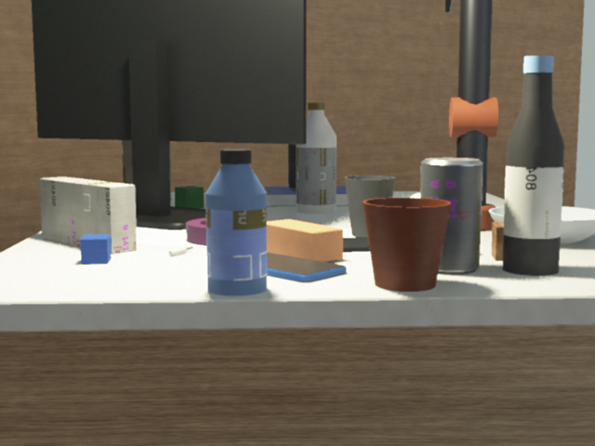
[request] What's the camera depth reading for the can near (x=464, y=210)?
[reply] 83.7 centimeters
[request] Can you measure the surface at (x=244, y=445) to the bottle near (x=534, y=178)?
[reply] 176.1 centimeters
[request] How far is the cube near (x=96, y=249) from me, looking through this camera?
[reply] 90.6 centimeters
[request] is the box near (x=88, y=211) further away than 74 centimeters from cam
[reply] Yes
[request] In this picture, how far from the camera is the bottle near (x=534, y=178)?
[reply] 83.0 centimeters
[request] Distance from camera: which is greater, the surface at (x=274, y=24) or the surface at (x=416, y=386)?
[reply] The surface at (x=416, y=386)
[request] what depth is the surface at (x=244, y=445) at
[reply] 238.6 centimeters
